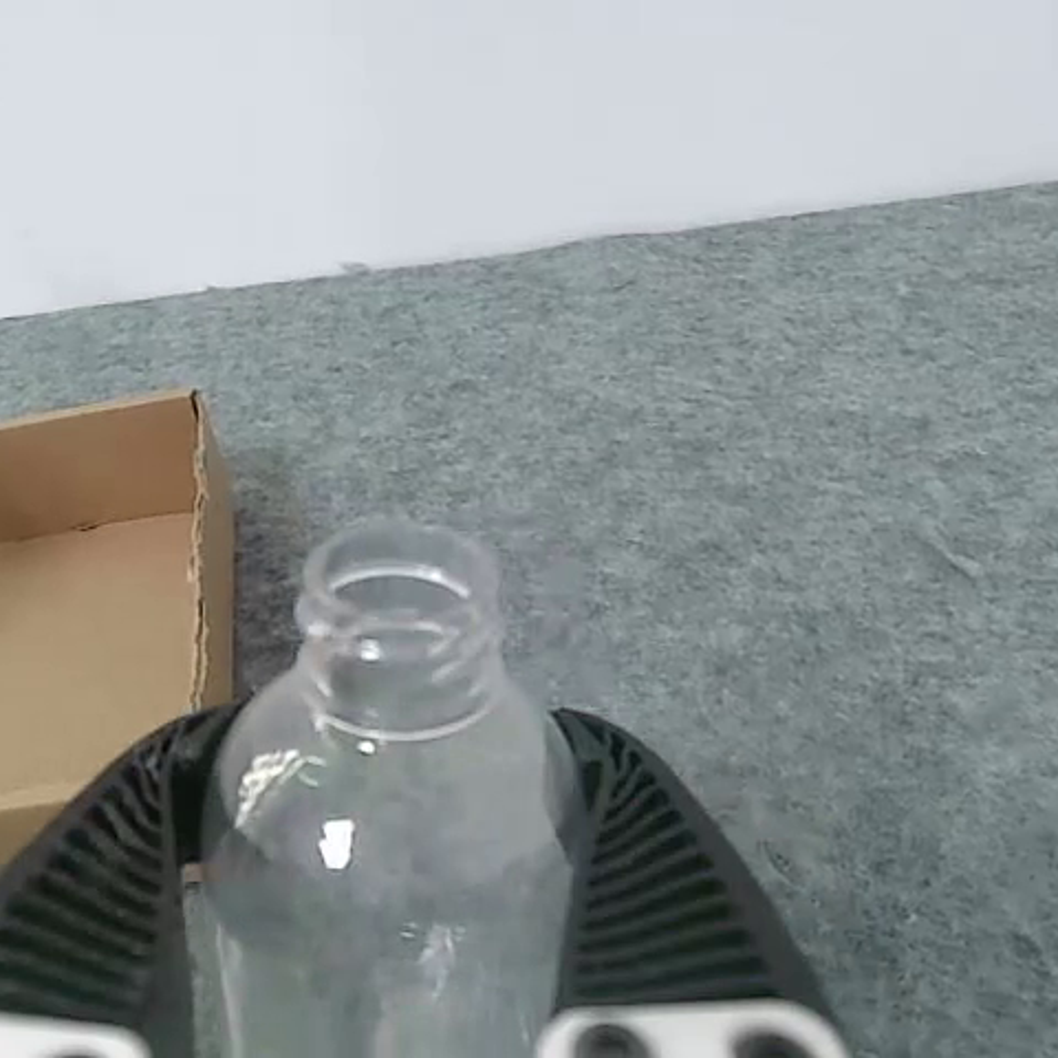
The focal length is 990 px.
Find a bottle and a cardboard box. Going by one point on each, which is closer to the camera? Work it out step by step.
Bottle: pixel (389, 825), depth ≈ 10.3 cm
Cardboard box: pixel (76, 538), depth ≈ 38.8 cm
Compare the depths: 10.3 < 38.8
Closer to the camera: bottle
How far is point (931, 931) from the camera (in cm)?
24.4
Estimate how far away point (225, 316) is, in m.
0.48
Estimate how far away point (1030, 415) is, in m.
0.37
